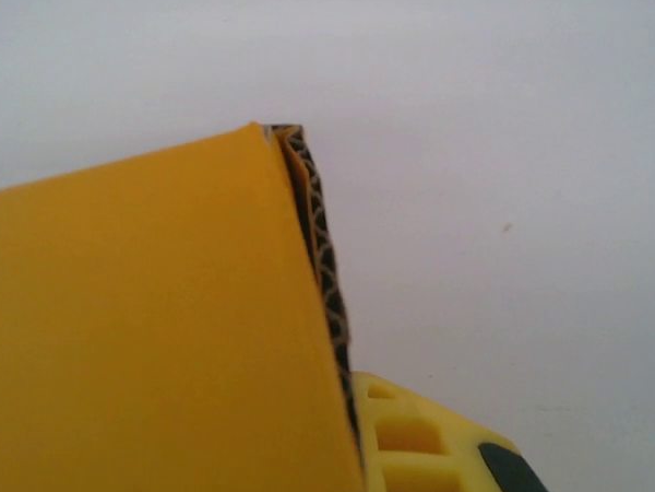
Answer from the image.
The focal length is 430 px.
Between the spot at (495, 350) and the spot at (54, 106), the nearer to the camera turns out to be the spot at (495, 350).
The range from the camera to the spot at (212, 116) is 25.8 centimeters.
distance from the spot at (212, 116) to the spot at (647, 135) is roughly 25.7 centimeters
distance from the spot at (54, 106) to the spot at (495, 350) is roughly 29.2 centimeters
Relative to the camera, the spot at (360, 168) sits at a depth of 23.9 centimeters.
